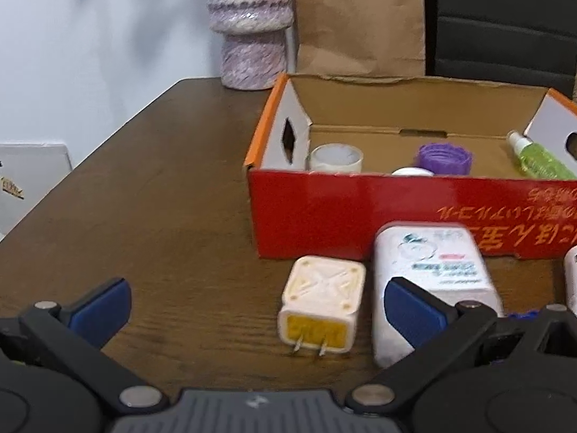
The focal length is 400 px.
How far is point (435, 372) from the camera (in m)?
0.065
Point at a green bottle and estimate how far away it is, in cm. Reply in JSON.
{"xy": [537, 160], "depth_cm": 32.0}
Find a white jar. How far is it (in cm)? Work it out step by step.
Pixel: (336, 158)
Endpoints: (310, 157), (362, 159)
Apparent size = √((362 − 310)² + (159 − 157)²) = 52 px
Actual size ≈ 4.8 cm
Distance from the camera = focal length × actual size / apparent size = 400 × 4.8 / 52 = 36.9 cm
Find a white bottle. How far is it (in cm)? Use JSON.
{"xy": [433, 269], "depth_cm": 19.1}
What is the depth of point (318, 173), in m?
0.231
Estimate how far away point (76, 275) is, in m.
0.269
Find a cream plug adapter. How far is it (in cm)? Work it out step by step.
Pixel: (322, 307)
Endpoints: (281, 299), (359, 312)
Apparent size = √((359 − 281)² + (312 − 299)²) = 79 px
Actual size ≈ 4.0 cm
Distance from the camera = focal length × actual size / apparent size = 400 × 4.0 / 79 = 20.3 cm
